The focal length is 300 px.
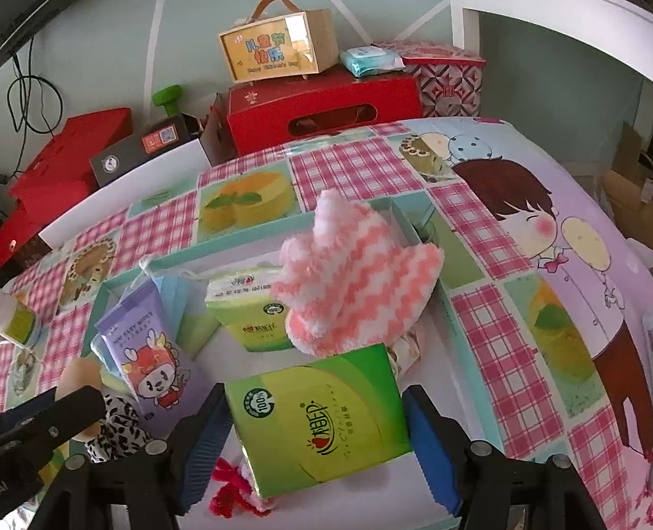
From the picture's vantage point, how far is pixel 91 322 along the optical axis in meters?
0.212

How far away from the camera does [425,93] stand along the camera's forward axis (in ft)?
1.678

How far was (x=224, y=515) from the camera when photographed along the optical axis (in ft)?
0.374

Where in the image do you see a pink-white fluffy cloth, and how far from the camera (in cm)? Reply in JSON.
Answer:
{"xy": [349, 277], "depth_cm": 16.4}

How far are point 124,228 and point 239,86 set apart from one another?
40.9 centimetres

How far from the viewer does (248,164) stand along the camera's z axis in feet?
1.213

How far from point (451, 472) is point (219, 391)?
83 mm

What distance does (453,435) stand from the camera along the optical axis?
7.4 centimetres

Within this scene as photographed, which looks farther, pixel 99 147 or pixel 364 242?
pixel 99 147

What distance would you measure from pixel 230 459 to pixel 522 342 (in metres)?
0.209

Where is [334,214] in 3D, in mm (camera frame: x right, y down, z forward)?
(5, -32, 185)

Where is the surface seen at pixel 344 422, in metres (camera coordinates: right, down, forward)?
(0.007, 0.055, 0.094)

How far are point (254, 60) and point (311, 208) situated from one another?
16.60 inches

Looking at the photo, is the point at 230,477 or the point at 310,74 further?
the point at 310,74

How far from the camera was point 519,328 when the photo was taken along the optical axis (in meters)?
0.177

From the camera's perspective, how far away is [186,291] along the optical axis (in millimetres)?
228

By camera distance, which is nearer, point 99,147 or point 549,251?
point 549,251

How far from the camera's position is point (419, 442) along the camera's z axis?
0.085 m
